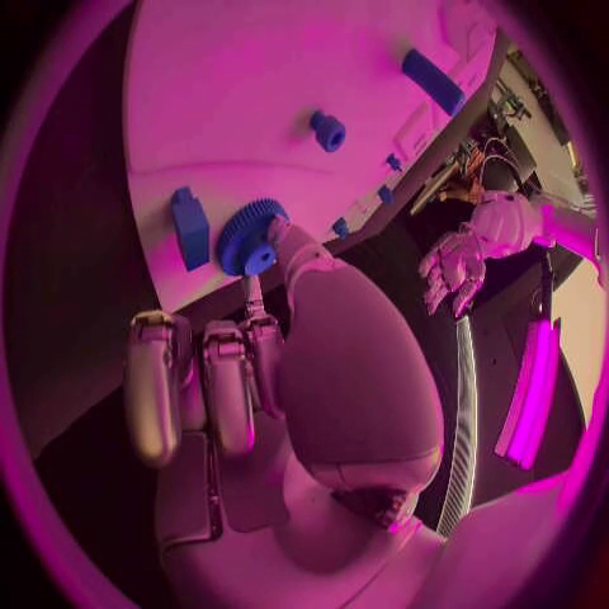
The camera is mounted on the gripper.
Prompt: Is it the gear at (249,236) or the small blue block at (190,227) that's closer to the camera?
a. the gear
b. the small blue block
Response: b

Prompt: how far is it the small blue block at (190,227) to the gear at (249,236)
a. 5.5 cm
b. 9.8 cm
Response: a

